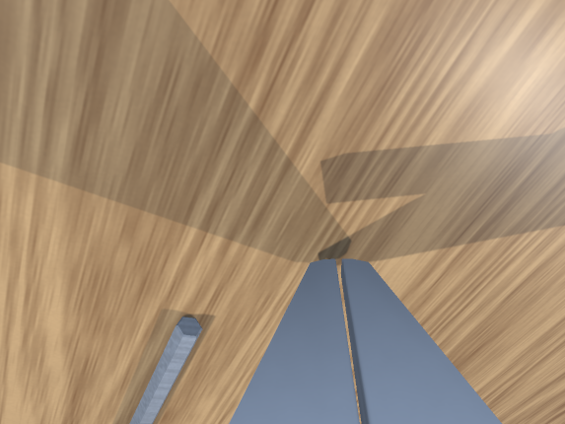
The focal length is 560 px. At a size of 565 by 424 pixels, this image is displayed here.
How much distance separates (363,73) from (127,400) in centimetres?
9.4

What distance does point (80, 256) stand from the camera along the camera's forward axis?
0.302 feet

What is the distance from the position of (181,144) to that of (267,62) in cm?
1.7

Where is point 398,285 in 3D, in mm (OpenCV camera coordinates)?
(23, 14, 110)

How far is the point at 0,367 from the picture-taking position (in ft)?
0.366

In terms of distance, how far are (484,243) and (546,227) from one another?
12mm

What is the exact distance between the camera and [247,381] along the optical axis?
5.08 inches

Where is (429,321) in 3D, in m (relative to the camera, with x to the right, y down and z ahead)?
(0.032, 0.024, 0.121)

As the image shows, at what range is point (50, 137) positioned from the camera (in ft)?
0.246

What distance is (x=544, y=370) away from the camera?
0.479 ft

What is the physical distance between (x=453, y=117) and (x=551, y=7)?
0.73 inches

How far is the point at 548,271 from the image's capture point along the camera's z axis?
0.114 m

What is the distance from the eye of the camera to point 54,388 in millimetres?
120

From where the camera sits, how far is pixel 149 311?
10.5 cm

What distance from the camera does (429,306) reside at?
11.7 centimetres

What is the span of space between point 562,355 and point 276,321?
78 millimetres

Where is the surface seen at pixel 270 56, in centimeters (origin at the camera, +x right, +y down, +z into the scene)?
(-0.2, -2.0, 7.1)
